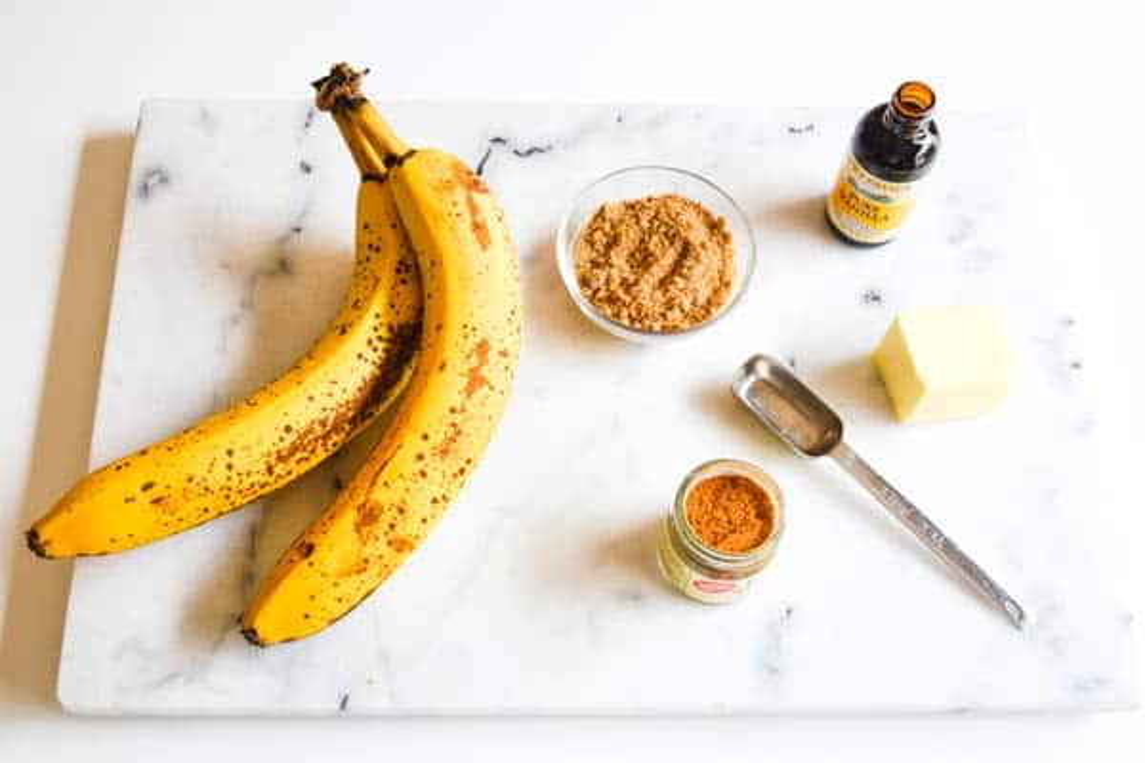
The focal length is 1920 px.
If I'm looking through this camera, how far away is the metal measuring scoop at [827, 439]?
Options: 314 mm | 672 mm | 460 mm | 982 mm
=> 672 mm
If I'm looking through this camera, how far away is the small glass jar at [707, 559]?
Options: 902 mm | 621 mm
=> 621 mm
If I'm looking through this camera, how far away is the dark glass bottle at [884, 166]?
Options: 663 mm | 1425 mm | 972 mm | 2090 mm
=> 663 mm
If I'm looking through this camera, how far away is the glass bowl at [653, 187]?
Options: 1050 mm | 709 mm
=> 709 mm
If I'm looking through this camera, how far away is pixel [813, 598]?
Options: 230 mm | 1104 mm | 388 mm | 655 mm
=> 655 mm
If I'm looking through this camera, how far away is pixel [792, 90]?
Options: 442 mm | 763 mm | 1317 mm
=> 763 mm
